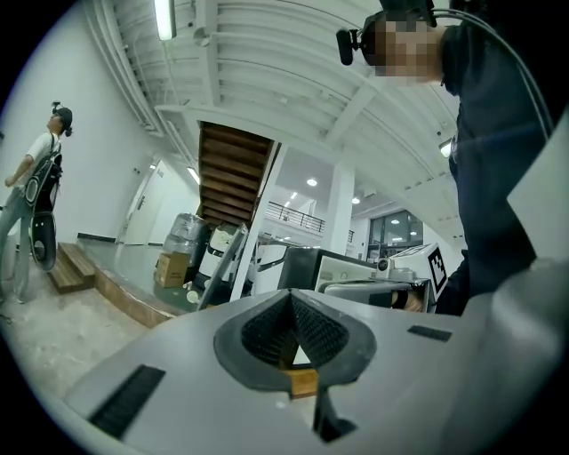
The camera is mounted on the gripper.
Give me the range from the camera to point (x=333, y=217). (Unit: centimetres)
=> Looks like 157.3 cm.
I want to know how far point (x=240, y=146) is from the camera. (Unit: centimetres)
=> Looks like 207.2 cm.
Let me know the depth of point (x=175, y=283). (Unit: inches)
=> That's 57.4 in.
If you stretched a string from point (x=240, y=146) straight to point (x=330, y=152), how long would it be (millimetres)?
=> They're about 1504 mm apart.
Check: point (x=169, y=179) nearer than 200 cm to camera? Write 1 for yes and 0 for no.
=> 0
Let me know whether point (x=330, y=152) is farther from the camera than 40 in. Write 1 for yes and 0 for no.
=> 1
